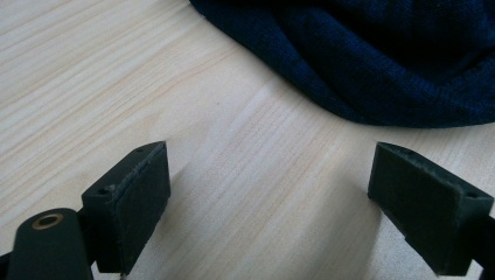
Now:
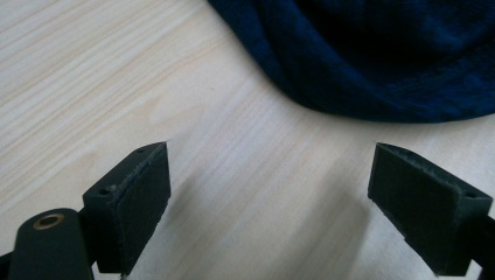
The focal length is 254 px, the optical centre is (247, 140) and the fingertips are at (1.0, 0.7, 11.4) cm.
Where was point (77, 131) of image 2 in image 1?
[69, 147]
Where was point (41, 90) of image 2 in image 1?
[30, 102]
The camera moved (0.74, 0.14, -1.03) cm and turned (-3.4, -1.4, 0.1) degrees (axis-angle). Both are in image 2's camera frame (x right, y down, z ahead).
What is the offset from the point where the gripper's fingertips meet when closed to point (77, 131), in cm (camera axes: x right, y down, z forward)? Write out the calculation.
Match in image 1: (69, 147)
Lens distortion: small
With the camera's turn undone = (69, 147) rotated by (3.4, 1.4, -0.1) degrees = (78, 132)
Shift in x = 78 − 77 = 1 px, too small to triangulate
Estimated depth ≈ 12.7 cm
Right of the camera = (x − centre x) × depth / focal length = (77 − 247) × 12.7 / 254 = -8.5 cm
Down from the camera = (y − centre y) × depth / focal length = (131 − 140) × 12.7 / 254 = -0.5 cm
From the fingertips = (right, down, depth) − fingertips = (-8.5, -0.5, 12.7) − (1.0, 0.7, 11.4) = (-9.5, -1.2, 1.3) cm
Between the fingers? no
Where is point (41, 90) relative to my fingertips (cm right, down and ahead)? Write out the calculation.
Match in image 1: (30, 102)
Lens distortion: small
With the camera's turn undone = (30, 102) rotated by (3.4, 1.4, -0.1) degrees = (38, 88)
Shift in x = 38 − 41 = -3 px, too small to triangulate
Estimated depth ≈ 13.7 cm
Right of the camera = (x − centre x) × depth / focal length = (41 − 247) × 13.7 / 254 = -11.1 cm
Down from the camera = (y − centre y) × depth / focal length = (90 − 140) × 13.7 / 254 = -2.7 cm
From the fingertips = (right, down, depth) − fingertips = (-11.1, -2.7, 13.7) − (1.0, 0.7, 11.4) = (-12.1, -3.4, 2.3) cm
Between the fingers? no
